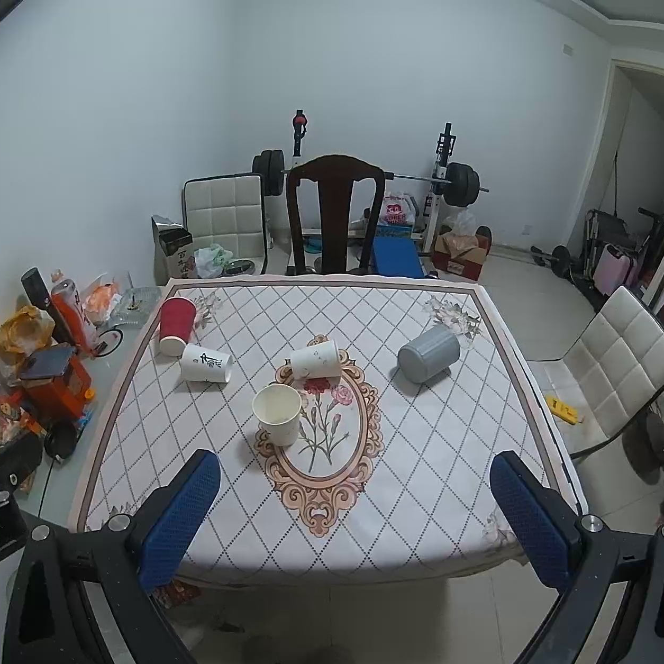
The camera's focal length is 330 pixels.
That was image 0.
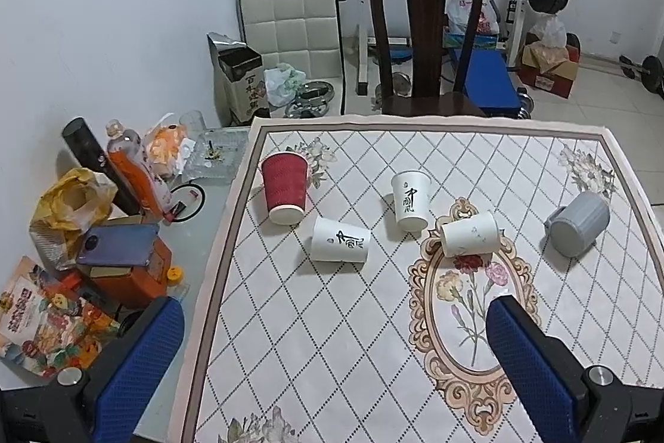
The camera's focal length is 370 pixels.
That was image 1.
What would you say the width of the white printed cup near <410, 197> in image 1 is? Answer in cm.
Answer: 6.2 cm or so.
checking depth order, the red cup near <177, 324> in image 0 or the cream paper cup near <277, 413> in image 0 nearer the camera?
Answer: Pretty sure it's the cream paper cup.
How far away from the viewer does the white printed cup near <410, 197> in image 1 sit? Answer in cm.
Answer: About 60.2 cm from the camera.
